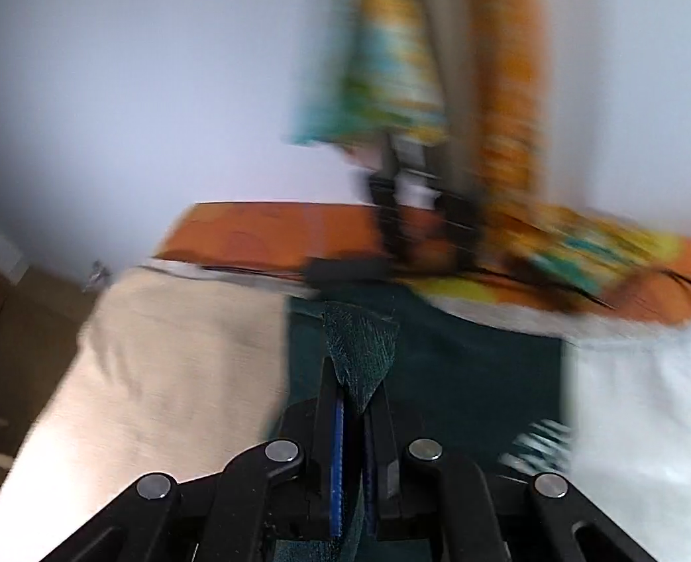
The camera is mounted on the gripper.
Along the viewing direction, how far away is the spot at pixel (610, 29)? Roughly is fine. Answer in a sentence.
The image puts the spot at pixel (610, 29) at a depth of 0.16m.
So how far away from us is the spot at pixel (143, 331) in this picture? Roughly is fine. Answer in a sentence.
Looking through the camera, the spot at pixel (143, 331) is about 0.31m away.
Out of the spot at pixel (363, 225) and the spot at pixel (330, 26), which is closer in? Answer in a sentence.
Between the spot at pixel (363, 225) and the spot at pixel (330, 26), the one closer to the camera is the spot at pixel (330, 26).
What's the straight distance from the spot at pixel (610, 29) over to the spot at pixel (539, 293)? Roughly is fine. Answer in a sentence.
The direct distance between the spot at pixel (610, 29) and the spot at pixel (539, 293) works out to 0.17m.
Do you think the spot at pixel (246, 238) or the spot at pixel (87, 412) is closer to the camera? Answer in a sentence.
Of the spot at pixel (246, 238) and the spot at pixel (87, 412), the shallower in depth is the spot at pixel (87, 412).
